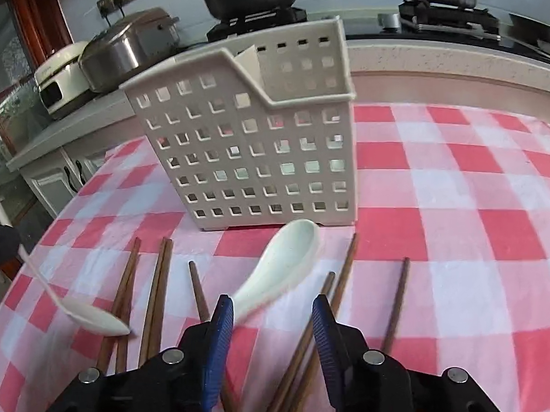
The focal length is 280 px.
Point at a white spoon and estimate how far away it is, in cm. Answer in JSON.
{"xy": [290, 253], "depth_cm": 20.4}
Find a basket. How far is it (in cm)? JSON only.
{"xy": [247, 121], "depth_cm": 16.6}
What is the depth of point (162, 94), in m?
0.158
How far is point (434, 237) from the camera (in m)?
0.190
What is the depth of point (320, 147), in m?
0.170
